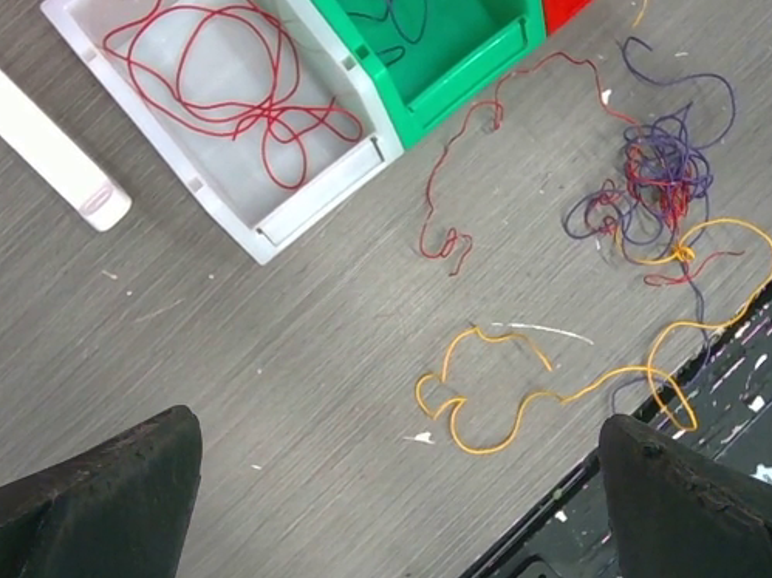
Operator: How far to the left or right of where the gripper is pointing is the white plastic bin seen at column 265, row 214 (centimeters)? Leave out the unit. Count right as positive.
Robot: -9.5
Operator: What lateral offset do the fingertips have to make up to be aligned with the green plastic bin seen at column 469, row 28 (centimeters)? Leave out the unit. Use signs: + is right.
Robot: +4.5
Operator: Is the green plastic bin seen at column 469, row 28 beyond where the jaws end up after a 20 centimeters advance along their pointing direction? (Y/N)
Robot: Y
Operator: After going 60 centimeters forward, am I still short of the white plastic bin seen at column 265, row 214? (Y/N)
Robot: N
